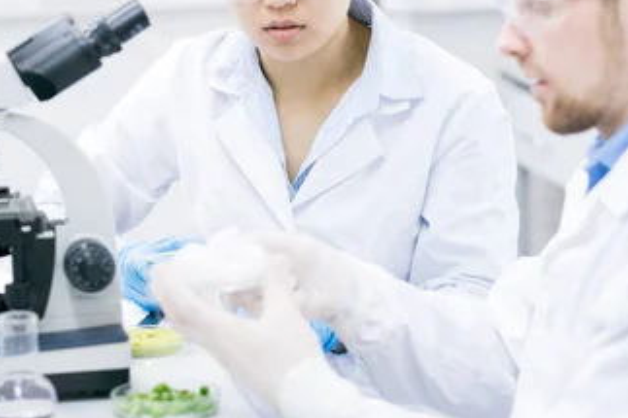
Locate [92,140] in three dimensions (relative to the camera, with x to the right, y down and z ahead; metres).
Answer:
(-0.34, -0.11, 2.57)

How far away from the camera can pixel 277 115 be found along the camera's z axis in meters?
2.45

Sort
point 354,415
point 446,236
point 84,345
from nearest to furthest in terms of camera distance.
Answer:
point 354,415 → point 84,345 → point 446,236

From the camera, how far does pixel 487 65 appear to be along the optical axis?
437cm

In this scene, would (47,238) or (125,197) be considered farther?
(125,197)

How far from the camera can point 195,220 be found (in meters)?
2.54

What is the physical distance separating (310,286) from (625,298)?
0.53 m

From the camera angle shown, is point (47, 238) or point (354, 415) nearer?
point (354, 415)

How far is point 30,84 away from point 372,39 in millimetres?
720

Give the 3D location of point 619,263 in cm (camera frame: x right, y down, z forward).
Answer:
(28, 5, 156)

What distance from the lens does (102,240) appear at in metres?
1.92

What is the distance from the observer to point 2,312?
189 centimetres

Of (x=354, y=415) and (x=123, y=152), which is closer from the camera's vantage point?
(x=354, y=415)

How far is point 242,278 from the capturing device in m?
1.80

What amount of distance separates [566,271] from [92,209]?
578 mm

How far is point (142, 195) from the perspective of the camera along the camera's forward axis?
2585 mm

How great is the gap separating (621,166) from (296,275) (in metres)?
0.48

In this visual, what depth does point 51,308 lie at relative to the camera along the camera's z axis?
1.89m

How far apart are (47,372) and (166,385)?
13cm

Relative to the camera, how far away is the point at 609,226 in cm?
158

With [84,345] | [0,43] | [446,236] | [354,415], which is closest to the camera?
[354,415]

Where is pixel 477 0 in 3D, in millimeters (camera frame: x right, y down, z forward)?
(420, -536, 4318)

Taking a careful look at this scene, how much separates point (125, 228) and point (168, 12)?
76.1 inches
